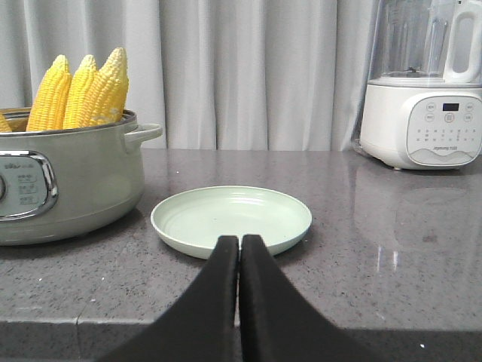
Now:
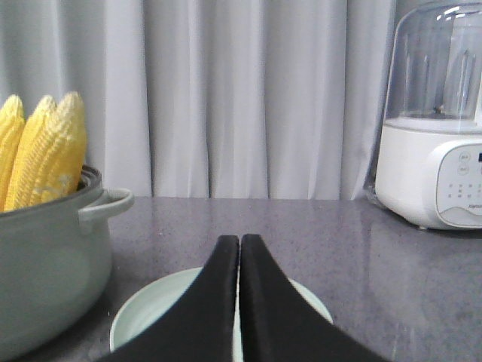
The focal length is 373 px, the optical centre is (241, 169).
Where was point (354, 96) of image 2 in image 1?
[344, 59]
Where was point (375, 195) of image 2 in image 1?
[360, 146]
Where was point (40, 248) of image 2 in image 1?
[100, 157]
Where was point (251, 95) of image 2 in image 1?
[253, 58]
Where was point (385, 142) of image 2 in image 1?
[368, 98]
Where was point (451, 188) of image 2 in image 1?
[419, 133]
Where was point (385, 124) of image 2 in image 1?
[368, 83]
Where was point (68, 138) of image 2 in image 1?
[116, 80]
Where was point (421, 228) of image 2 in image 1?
[395, 168]
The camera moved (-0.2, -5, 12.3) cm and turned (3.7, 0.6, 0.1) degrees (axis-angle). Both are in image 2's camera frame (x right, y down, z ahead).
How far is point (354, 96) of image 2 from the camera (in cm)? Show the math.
In image 1: (344, 59)
Lens distortion: small
Corrected for the turn = (344, 59) rotated by (-3.7, -0.6, -0.1) degrees = (338, 85)
Parallax in x = 338 - 354 = -16 px
Pixels from centre = 338 - 241 = 97 px
Depth = (focal length · move right - pixels from centre · move ahead) / parallax = (373 · (-0.2) - 97 · 12.3) / (-16) = (-74.6 - 1193.1) / (-16) = -1267.7 / (-16) = 79.2 cm
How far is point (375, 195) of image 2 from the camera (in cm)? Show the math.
In image 1: (360, 146)
Lens distortion: small
Corrected for the turn = (360, 146) rotated by (-3.7, -0.6, -0.1) degrees = (355, 170)
Parallax in y = 170 - 195 = -25 px
Pixels from centre = 170 - 169 = 1 px
Depth = (focal length · move down - pixels from centre · move ahead) / parallax = (373 · (-5) - 1 · 12.3) / (-25) = (-1865 - 12.3) / (-25) = -1877.3 / (-25) = 75.1 cm
